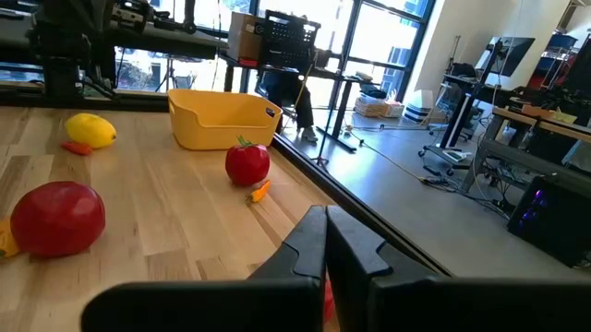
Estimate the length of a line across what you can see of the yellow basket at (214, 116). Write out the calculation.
Physical size ≈ 19.0 cm
Edge pixels: (171, 118), (276, 125)
Size in pixels = √((276 − 171)² + (125 − 118)²) = 105 px
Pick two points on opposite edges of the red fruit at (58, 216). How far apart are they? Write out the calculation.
Physical size ≈ 6.5 cm
Edge pixels: (58, 182), (58, 255)
Size in pixels = 255 − 182 = 73 px
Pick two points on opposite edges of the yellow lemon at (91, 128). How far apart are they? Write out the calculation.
Physical size ≈ 4.6 cm
Edge pixels: (86, 143), (96, 115)
Size in pixels = √((96 − 86)² + (143 − 115)²) = 30 px
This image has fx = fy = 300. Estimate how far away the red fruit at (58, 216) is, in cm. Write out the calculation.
Distance = focal length × physical size / size in pixels = 300 × 6.5 / 73 = 26.7 cm
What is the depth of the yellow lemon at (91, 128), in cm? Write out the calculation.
Distance = focal length × physical size / size in pixels = 300 × 4.6 / 30 = 46.0 cm
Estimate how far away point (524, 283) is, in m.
0.04
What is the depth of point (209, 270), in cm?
29.4
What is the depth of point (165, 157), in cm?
49.1
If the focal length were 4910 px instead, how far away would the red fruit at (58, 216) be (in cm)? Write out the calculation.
Distance = focal length × physical size / size in pixels = 4910 × 6.5 / 73 = 437.2 cm
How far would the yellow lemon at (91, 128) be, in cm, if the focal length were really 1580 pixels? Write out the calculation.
Distance = focal length × physical size / size in pixels = 1580 × 4.6 / 30 = 242.3 cm
